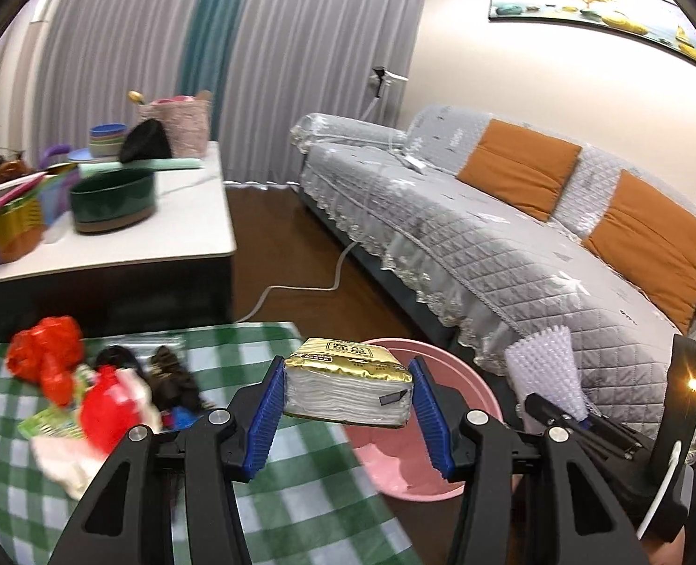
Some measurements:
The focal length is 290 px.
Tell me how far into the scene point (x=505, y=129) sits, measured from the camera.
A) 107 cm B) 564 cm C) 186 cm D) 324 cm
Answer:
A) 107 cm
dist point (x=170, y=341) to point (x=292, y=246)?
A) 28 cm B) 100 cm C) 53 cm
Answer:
B) 100 cm
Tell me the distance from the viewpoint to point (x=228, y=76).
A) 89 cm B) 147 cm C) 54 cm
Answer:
B) 147 cm
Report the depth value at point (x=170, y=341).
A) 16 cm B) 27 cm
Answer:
B) 27 cm
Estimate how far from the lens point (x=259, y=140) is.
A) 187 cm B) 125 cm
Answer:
A) 187 cm
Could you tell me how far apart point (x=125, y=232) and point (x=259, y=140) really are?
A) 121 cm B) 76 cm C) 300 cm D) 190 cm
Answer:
D) 190 cm
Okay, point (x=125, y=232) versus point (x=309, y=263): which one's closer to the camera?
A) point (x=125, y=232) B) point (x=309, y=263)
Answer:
A) point (x=125, y=232)
